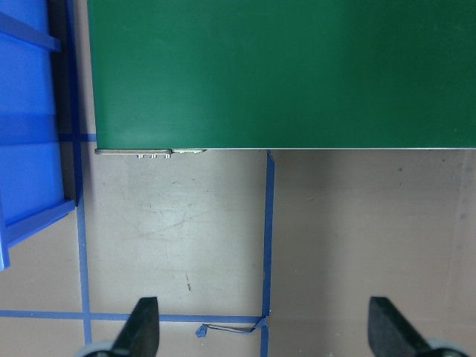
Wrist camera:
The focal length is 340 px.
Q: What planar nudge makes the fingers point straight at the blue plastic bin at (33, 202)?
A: 23.3 centimetres left, 1.0 centimetres up
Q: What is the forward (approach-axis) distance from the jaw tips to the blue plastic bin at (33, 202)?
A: 20.6 centimetres
